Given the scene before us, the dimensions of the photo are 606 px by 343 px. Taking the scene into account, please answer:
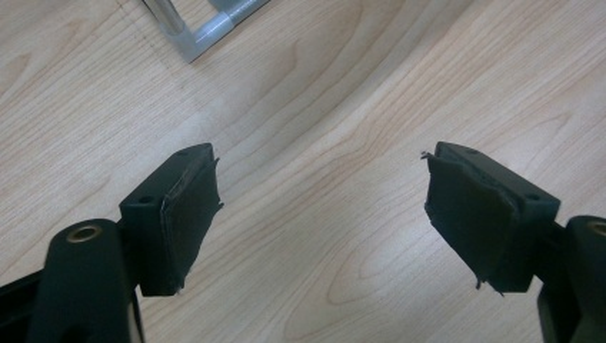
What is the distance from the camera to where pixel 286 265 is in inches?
6.63

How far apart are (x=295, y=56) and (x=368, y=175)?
8.3 centimetres

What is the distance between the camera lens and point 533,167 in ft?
0.57

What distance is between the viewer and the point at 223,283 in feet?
0.55

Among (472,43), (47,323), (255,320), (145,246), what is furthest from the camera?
(472,43)

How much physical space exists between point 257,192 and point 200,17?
11.3 cm

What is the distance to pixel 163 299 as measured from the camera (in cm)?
16.6

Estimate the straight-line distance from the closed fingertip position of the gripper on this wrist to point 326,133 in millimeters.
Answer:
73

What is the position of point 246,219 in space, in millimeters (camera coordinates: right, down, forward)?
(-31, 26, 172)

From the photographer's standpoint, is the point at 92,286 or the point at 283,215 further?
the point at 283,215

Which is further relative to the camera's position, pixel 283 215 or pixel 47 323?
pixel 283 215

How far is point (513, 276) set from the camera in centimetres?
7.3

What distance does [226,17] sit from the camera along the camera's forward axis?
0.592 feet

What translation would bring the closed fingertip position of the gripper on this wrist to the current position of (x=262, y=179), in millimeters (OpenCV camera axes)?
(-28, 9, 67)

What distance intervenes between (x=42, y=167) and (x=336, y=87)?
0.579ft

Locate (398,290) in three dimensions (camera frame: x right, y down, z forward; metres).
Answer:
(0.051, 0.064, 0.166)

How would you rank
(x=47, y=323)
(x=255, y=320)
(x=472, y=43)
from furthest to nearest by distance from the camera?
(x=472, y=43), (x=255, y=320), (x=47, y=323)

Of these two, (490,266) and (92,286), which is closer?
(92,286)

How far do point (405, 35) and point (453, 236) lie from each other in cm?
14.1

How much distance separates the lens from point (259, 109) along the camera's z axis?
181mm

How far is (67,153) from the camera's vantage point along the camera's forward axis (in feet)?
0.58

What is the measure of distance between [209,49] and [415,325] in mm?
195

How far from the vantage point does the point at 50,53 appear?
0.19m

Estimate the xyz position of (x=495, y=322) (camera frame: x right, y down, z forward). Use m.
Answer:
(0.102, 0.080, 0.163)

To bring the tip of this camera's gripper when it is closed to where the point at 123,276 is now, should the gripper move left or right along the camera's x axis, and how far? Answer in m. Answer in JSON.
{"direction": "left", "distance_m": 0.038}

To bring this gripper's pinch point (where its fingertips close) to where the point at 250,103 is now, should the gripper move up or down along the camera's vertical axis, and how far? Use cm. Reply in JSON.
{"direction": "up", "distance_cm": 3.5}

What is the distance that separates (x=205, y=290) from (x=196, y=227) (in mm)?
97
